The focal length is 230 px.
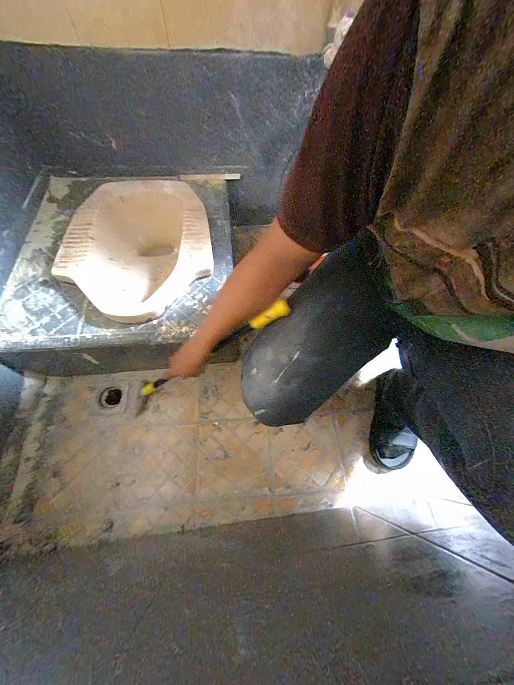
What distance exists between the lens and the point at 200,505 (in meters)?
0.59

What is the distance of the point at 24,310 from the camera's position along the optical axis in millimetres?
574

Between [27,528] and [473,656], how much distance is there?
2.722 ft

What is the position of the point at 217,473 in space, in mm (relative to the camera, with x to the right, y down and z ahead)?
(-105, 352, 627)

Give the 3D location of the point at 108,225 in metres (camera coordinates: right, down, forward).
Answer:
(-0.444, -0.349, 0.696)

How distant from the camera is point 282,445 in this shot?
2.175 ft

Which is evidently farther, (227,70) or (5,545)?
(227,70)

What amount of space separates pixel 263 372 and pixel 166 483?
1.438 ft

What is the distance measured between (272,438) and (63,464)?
0.56 metres

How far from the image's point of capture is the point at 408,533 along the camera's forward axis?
1.327 feet

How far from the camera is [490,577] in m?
0.26

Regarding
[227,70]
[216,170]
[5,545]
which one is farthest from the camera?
[216,170]

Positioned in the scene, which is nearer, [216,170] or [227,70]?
[227,70]

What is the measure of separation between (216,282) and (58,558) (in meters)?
0.75

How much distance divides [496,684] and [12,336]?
34.14 inches

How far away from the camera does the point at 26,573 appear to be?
51.3cm

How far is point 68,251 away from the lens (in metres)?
0.60

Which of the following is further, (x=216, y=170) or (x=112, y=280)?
(x=216, y=170)

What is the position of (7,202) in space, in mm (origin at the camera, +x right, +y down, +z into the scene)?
(-664, -374, 622)

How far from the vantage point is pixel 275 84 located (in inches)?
25.18

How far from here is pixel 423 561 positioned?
31.0cm

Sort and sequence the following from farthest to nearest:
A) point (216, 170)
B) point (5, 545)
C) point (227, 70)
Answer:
point (216, 170), point (227, 70), point (5, 545)

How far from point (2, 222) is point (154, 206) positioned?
377mm
